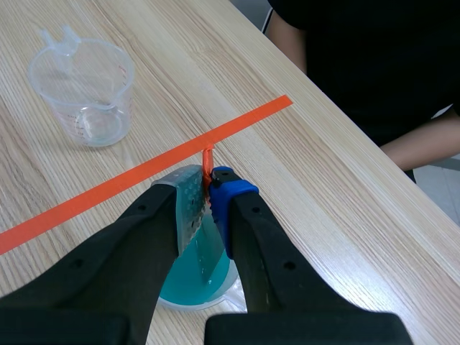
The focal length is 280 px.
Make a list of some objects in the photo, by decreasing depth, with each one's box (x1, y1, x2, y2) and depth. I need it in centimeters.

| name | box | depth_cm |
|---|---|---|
| clear plastic measuring cup | [28, 26, 134, 147] | 34.4 |
| orange tape strip | [0, 96, 293, 255] | 27.3 |
| cup with teal liquid | [159, 213, 238, 310] | 26.1 |

